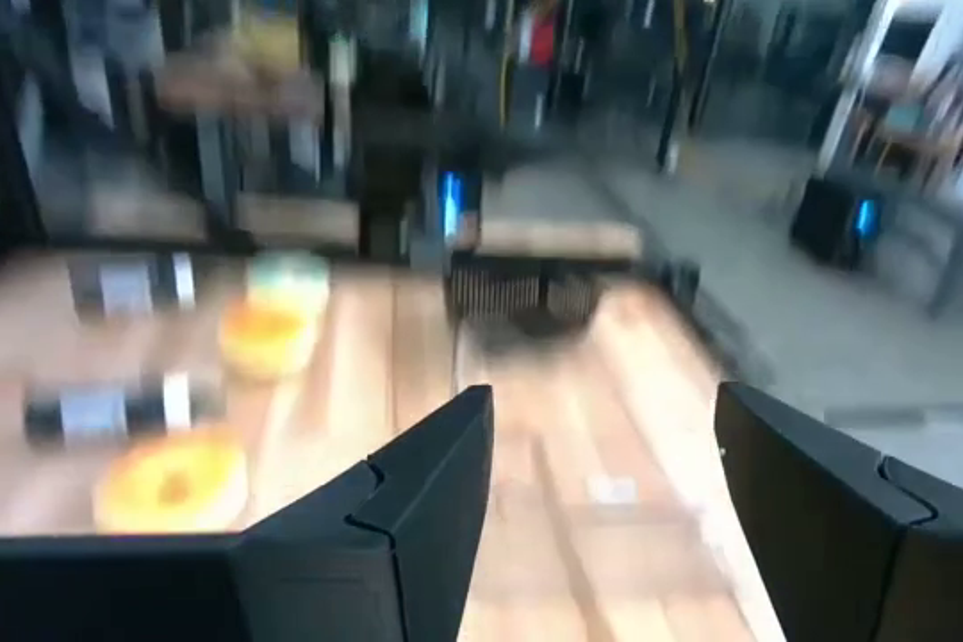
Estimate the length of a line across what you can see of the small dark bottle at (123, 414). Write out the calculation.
Real size: about 4.1 cm
Edge pixels: (119, 385), (127, 440)
Apparent size = sqrt((127 - 119)^2 + (440 - 385)^2) = 56 px
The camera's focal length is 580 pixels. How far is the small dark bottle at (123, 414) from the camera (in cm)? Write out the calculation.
Depth = focal length * real size / apparent size = 580 * 4.1 / 56 = 42.5 cm
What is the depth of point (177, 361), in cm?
50.4
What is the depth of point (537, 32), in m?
4.047
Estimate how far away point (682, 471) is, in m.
0.492
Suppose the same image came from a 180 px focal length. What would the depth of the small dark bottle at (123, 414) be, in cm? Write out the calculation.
Depth = focal length * real size / apparent size = 180 * 4.1 / 56 = 13.2 cm
